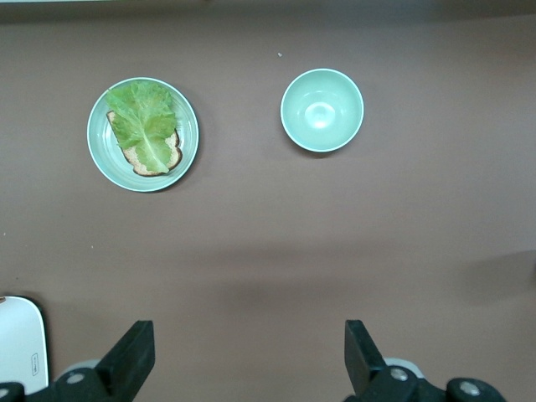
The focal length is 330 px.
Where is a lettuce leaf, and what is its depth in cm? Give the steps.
Pixel: (144, 121)
Edge pixels: (134, 81), (156, 171)
Size in pixels = sqrt((156 - 134)^2 + (171 - 81)^2) = 93 px
Physical size: about 16.0 cm
Depth = focal length * physical size / size in pixels = 330 * 16.0 / 93 = 56.8 cm
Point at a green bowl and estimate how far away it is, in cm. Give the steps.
Pixel: (322, 108)
Edge pixels: (280, 110), (363, 110)
Size in pixels = 363 - 280 = 83 px
Physical size: about 13.8 cm
Depth = focal length * physical size / size in pixels = 330 * 13.8 / 83 = 54.9 cm
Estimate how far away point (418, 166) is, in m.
0.58
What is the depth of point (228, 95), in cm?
58.2
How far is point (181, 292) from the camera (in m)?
0.61
